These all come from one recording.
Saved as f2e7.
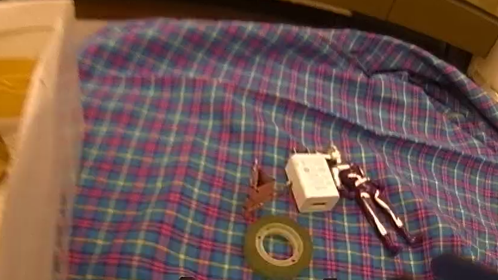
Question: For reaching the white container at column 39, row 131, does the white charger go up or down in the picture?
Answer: up

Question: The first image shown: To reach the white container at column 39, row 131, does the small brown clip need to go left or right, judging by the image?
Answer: left

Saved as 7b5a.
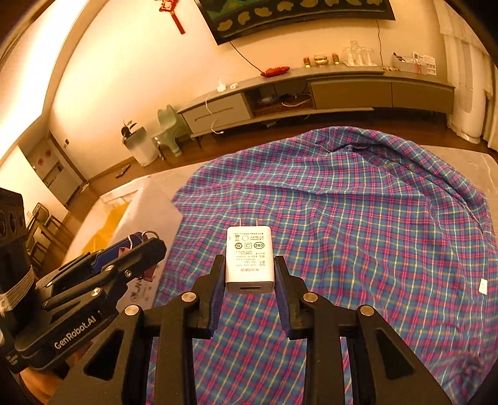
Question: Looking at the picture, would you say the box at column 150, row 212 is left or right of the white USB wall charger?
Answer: left

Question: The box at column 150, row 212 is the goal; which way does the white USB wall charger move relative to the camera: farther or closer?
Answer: farther

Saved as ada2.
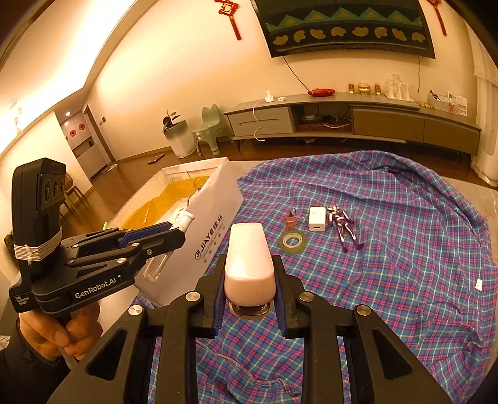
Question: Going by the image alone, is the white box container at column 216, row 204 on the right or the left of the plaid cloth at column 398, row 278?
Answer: left

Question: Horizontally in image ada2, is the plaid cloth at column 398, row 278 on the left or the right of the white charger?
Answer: right

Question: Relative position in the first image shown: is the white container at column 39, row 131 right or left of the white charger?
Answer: left

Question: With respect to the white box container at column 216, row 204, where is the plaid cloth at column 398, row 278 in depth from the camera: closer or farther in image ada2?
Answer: closer

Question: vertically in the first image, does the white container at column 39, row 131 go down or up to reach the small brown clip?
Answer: down

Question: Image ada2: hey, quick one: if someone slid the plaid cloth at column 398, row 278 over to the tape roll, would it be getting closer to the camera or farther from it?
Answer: farther

